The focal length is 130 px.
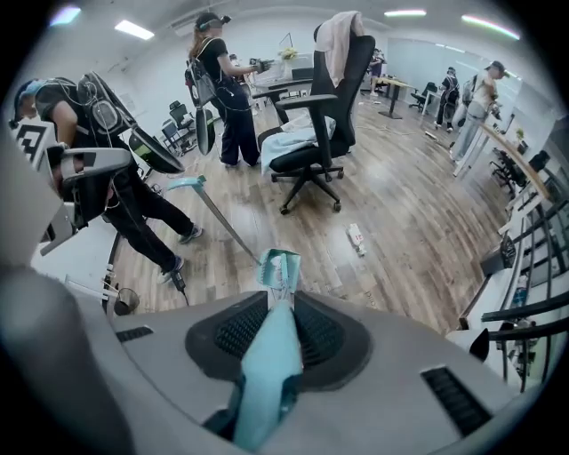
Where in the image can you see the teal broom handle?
[267,373]

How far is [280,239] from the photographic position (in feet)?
3.084

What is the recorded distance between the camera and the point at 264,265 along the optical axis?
796mm

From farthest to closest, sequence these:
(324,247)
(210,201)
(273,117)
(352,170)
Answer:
(273,117) > (352,170) > (324,247) > (210,201)

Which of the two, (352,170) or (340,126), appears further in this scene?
(352,170)

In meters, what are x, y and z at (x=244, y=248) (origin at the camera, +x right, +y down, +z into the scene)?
(-0.167, 0.093, 0.578)

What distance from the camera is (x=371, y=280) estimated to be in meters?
0.688

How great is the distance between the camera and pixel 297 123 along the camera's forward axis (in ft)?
2.246

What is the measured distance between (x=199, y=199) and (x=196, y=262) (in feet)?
2.534

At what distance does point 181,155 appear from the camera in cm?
240.0

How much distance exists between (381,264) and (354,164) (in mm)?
991

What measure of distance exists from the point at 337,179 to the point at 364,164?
1.296ft

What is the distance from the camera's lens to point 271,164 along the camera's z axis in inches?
26.75

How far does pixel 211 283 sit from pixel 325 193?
3.726 ft

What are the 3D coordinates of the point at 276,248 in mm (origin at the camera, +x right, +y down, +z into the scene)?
(-40, 144, 911)

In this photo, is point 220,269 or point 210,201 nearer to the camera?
point 210,201

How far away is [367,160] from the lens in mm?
1197

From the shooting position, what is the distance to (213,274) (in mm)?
902
